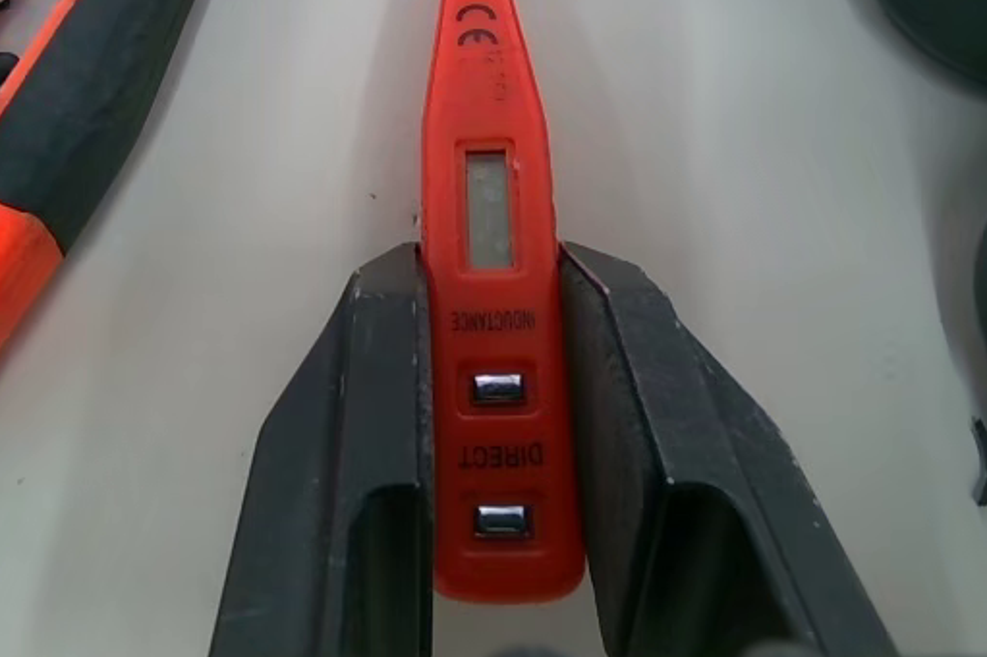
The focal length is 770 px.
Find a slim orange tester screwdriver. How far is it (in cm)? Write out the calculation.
Location: (491, 252)
Edges: (424, 217), (551, 212)
Size in the image = √((551 − 424)² + (217 − 212)²) = 127 px
Real size ≈ 1.5 cm
Distance from the camera = focal length × real size ÷ size in the image = 770 × 1.5 ÷ 127 = 9.1 cm
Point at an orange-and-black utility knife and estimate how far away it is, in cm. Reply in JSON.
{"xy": [2, 136], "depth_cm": 9.3}
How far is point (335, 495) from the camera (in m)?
0.061
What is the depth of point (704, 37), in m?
0.119
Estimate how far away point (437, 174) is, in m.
0.092
